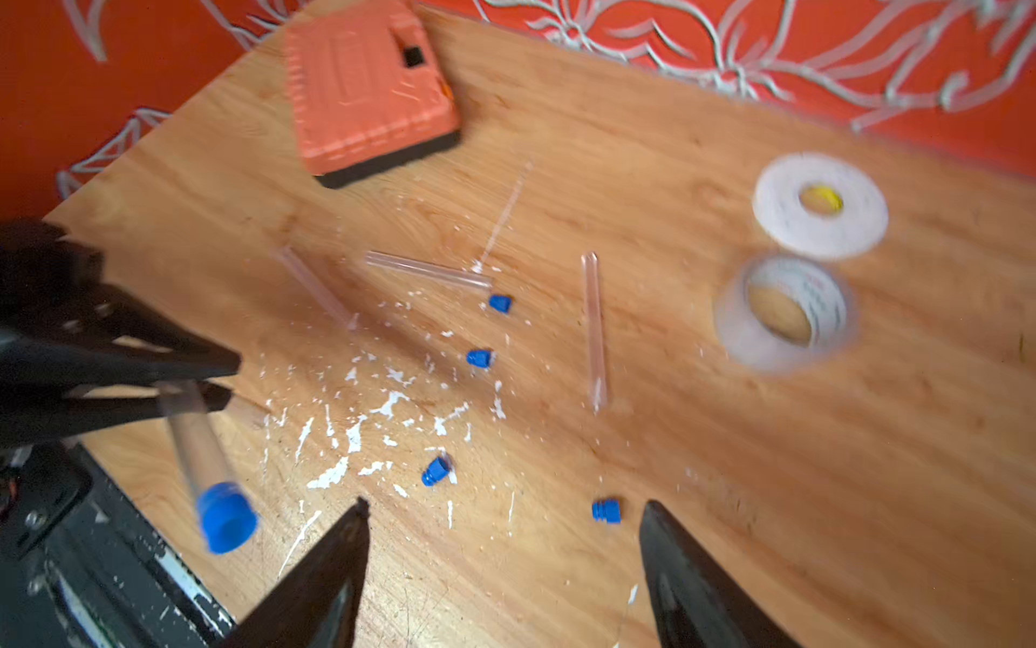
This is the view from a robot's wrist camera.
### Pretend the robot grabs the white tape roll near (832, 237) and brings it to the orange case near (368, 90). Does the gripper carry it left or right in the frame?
left

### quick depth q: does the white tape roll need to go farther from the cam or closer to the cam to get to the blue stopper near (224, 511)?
closer

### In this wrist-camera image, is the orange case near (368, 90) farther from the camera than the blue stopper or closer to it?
farther

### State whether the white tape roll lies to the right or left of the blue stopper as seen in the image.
right

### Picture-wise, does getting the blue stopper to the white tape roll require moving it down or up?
up

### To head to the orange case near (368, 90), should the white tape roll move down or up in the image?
up

